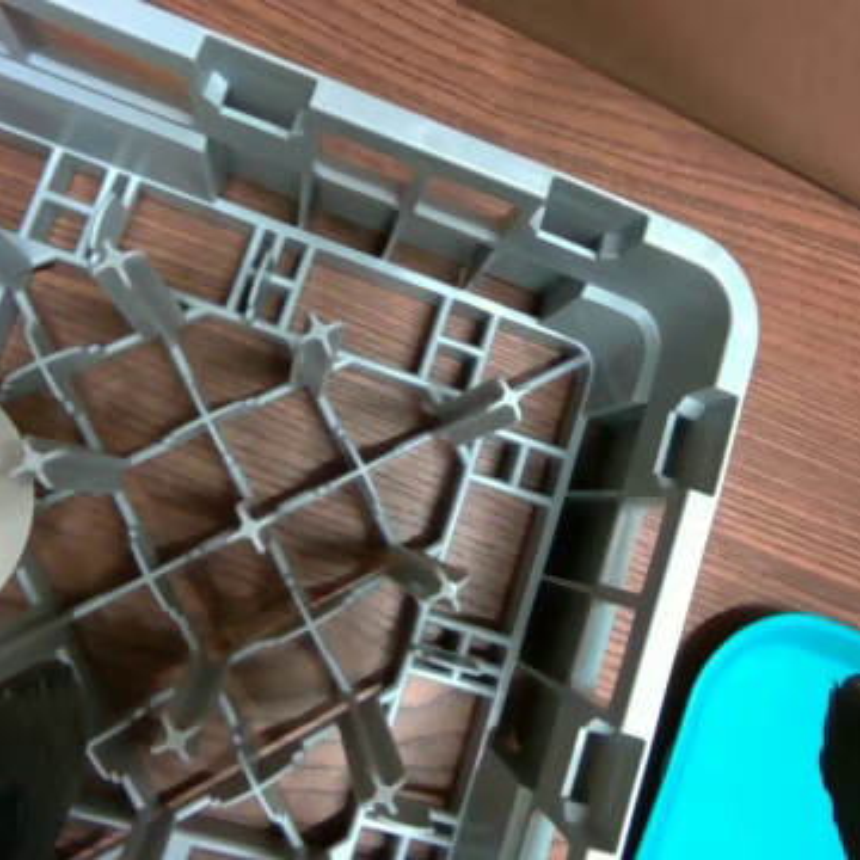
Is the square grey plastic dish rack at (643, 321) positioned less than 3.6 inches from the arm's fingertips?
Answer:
nope
